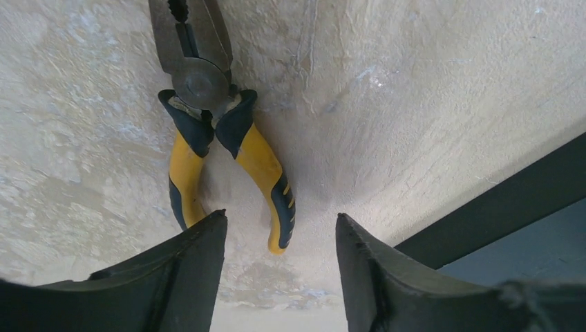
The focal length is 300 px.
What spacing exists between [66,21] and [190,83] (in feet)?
0.141

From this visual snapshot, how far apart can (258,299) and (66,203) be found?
0.155m

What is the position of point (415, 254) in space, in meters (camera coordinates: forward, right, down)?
(0.174, 0.069, 0.051)

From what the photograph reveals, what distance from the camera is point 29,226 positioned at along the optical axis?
0.171 m

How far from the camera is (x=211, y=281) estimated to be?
111mm

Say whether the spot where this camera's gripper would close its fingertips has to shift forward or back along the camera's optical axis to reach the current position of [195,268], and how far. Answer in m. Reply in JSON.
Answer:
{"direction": "back", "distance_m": 0.056}

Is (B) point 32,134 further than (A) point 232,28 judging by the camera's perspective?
Yes

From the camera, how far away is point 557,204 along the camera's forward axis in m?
0.125

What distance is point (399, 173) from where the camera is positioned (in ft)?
0.470

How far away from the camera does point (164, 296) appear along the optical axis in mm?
70

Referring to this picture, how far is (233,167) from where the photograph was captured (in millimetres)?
139

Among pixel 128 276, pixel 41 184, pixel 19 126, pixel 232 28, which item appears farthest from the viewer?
pixel 41 184

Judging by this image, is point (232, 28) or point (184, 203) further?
point (184, 203)

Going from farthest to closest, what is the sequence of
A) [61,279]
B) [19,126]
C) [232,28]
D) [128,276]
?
1. [61,279]
2. [19,126]
3. [232,28]
4. [128,276]

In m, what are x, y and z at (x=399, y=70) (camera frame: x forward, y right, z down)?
(0.106, 0.037, -0.035)

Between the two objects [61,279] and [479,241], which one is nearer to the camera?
[479,241]

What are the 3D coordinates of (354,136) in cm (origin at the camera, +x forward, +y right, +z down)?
(12.7, 2.4, -1.4)

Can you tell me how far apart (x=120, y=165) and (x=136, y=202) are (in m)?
0.027

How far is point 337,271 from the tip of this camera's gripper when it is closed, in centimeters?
8.9

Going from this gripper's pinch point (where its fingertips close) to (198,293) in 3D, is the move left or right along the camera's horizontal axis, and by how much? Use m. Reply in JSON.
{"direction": "left", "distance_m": 0.024}

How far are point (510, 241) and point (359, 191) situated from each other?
0.074 m

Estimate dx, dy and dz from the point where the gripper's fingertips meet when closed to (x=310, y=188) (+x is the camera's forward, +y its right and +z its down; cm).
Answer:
(0.2, 1.5, -1.4)

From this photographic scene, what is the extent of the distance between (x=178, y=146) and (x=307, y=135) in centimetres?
5.2

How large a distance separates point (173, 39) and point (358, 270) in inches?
3.46

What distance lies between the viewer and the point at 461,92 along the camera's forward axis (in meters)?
0.112

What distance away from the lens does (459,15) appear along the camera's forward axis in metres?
0.093

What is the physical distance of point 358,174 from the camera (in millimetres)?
143
